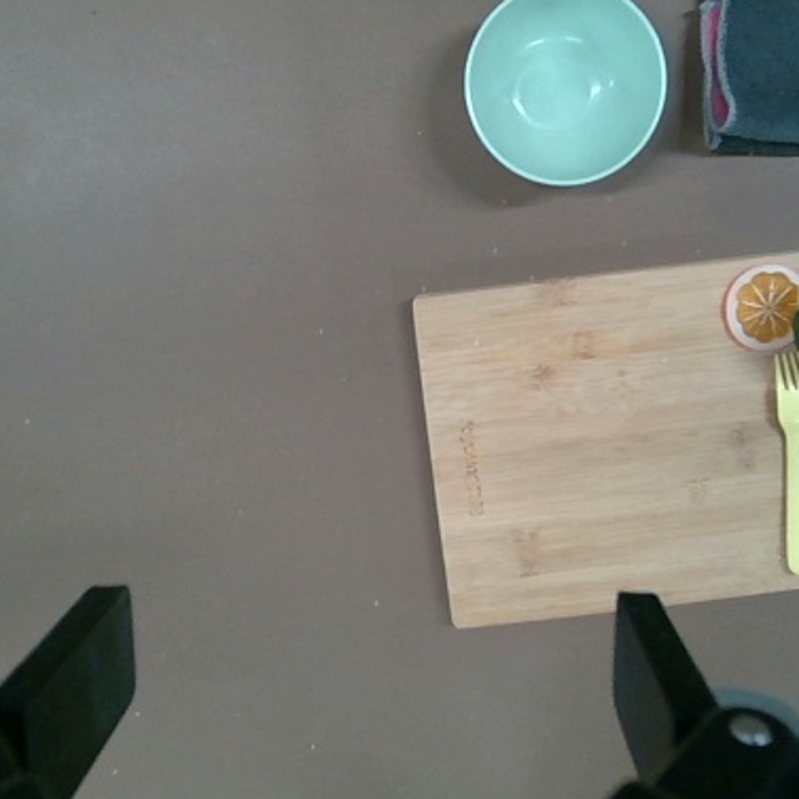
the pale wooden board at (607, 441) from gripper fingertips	41 centimeters
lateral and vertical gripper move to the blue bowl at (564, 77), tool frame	right 10 centimeters and up 17 centimeters
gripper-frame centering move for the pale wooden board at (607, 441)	right 13 centimeters and down 7 centimeters
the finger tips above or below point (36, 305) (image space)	below
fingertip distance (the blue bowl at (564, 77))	42 centimeters
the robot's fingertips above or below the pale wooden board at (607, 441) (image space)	below
